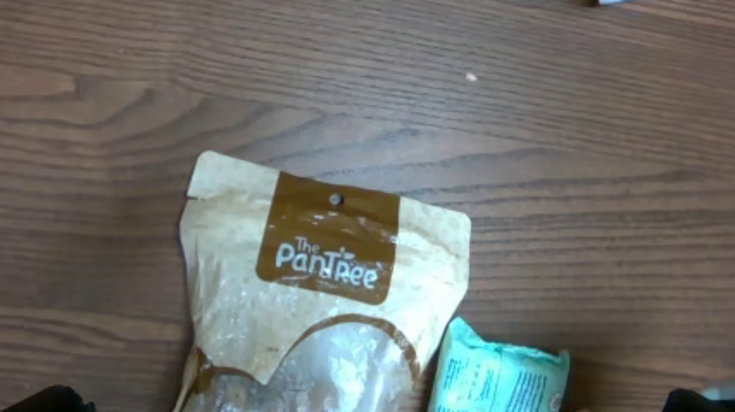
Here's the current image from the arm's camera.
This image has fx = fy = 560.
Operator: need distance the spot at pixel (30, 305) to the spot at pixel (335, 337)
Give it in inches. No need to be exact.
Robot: My estimate is 6 inches.
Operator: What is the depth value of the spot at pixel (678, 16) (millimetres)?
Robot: About 361 millimetres from the camera.
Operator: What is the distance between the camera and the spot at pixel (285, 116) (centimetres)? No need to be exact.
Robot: Approximately 31 centimetres.
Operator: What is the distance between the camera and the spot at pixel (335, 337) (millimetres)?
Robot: Its depth is about 283 millimetres.
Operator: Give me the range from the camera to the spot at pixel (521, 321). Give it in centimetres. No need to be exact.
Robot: That's 34 centimetres.
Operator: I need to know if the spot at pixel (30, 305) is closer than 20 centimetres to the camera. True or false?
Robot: False
